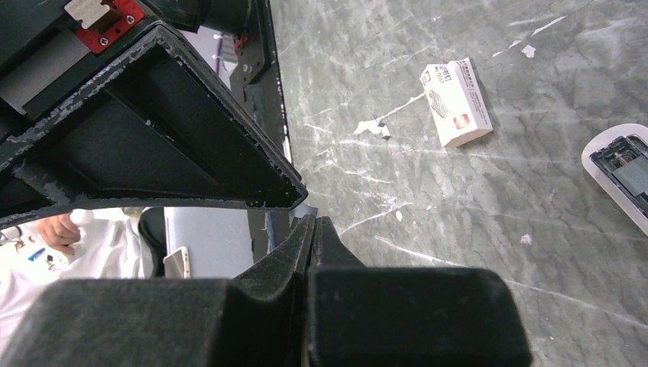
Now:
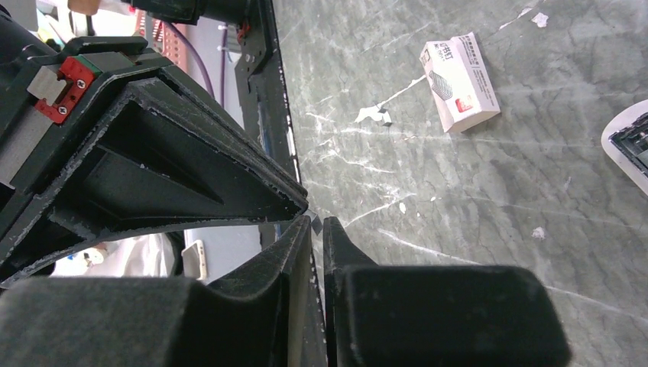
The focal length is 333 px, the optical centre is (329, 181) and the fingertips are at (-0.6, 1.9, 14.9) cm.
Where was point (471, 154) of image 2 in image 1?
[465, 167]
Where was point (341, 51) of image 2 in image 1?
[341, 67]
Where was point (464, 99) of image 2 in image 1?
[461, 118]
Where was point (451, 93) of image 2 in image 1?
[449, 112]
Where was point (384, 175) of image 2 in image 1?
[382, 185]
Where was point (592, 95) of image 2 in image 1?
[573, 118]
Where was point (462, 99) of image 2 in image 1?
[459, 117]
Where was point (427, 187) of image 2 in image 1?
[423, 197]
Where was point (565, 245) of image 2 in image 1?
[549, 250]
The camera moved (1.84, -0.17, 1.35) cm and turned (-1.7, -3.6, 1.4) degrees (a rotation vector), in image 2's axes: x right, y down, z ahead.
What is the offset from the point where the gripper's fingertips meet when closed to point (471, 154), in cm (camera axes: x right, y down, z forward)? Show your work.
Match in image 1: (465, 167)
Lens distortion: small
Without the rotation = (465, 167) rotated by (1.7, 3.6, -1.4) degrees = (490, 153)
Disparity in x = 490 - 471 = 19 px
Pixels from centre = 490 - 329 = 161 px
Depth = (focal length * move right - pixels from centre * move ahead) / disparity = (333 * 1.84 - 161 * 1.35) / 19 = (612.72 - 217.35) / 19 = 395.37 / 19 = 20.8 cm
Right of the camera = (x - centre x) * depth / focal length = (471 - 329) * 20.8 / 333 = 8.9 cm
Down from the camera = (y - centre y) * depth / focal length = (154 - 181) * 20.8 / 333 = -1.7 cm
Offset = (right, down, depth) - fingertips = (8.9, -1.7, 20.8) - (-0.6, 1.9, 14.9) = (9.5, -3.6, 5.9) cm
Between the fingers? no
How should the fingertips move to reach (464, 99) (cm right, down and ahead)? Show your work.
Match in image 1: (461, 118)
Lens distortion: small
Without the rotation = (461, 118) rotated by (1.7, 3.6, -1.4) degrees = (485, 102)
Disparity in x = 485 - 464 = 21 px
Pixels from centre = 485 - 329 = 156 px
Depth = (focal length * move right - pixels from centre * move ahead) / disparity = (333 * 1.84 - 156 * 1.35) / 21 = (612.72 - 210.6) / 21 = 402.12 / 21 = 19.1 cm
Right of the camera = (x - centre x) * depth / focal length = (464 - 329) * 19.1 / 333 = 7.7 cm
Down from the camera = (y - centre y) * depth / focal length = (99 - 181) * 19.1 / 333 = -4.7 cm
Offset = (right, down, depth) - fingertips = (7.7, -4.7, 19.1) - (-0.6, 1.9, 14.9) = (8.3, -6.6, 4.2) cm
Between the fingers? no
